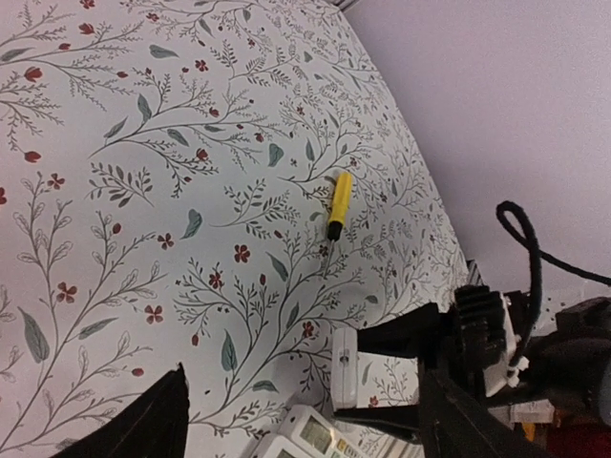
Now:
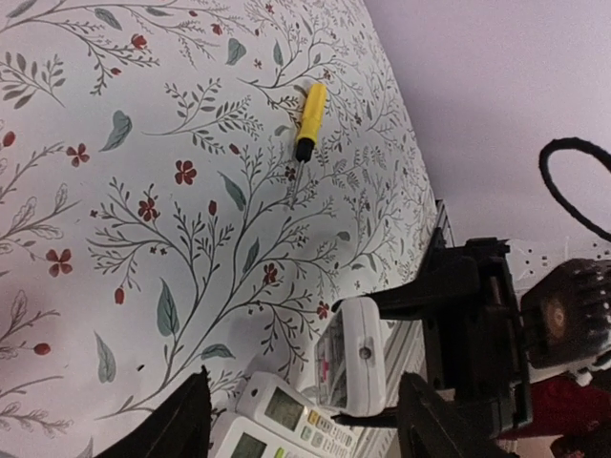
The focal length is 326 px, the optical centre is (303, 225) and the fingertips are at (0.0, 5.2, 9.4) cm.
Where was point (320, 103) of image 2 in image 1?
[346, 190]
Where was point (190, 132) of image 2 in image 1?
[244, 223]
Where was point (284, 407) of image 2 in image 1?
[316, 434]
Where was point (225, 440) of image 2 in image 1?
[266, 454]
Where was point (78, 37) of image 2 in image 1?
[158, 153]
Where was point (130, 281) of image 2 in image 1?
[203, 330]
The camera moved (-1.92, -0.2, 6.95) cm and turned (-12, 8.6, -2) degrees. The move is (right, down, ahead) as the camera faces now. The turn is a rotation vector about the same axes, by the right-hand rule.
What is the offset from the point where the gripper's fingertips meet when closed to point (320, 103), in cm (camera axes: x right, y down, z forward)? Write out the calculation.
Same point in image 1: (346, 190)
Lens distortion: small
With the camera's turn undone = (346, 190) rotated by (12, -8.6, 2) degrees = (300, 120)
Parallax in x = 300 − 320 = -20 px
Pixels from centre = 300 − 303 = -3 px
Depth = (focal length × move right − pixels from centre × move ahead) / parallax = (326 × (-1.92) − (-3) × 6.95) / (-20) = (-625.92 − (-20.85)) / (-20) = -605.07 / (-20) = 30.3 cm
Right of the camera ≈ 1.7 cm
Down from the camera ≈ -11.8 cm
Offset = (right, down, depth) − fingertips = (1.7, -11.8, 30.3) − (0.0, 5.2, 9.4) = (1.7, -17.0, 20.9) cm
Would the fingertips close on that exact spot? no
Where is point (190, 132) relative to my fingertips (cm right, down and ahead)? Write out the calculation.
Same point in image 1: (244, 223)
Lens distortion: too large to triangulate
Estimated depth ≈ 19.7 cm
Right of the camera ≈ -7.3 cm
Down from the camera ≈ -6.0 cm
Offset = (right, down, depth) − fingertips = (-7.3, -6.0, 19.7) − (0.0, 5.2, 9.4) = (-7.3, -11.2, 10.3) cm
Would the fingertips close on that exact spot? no
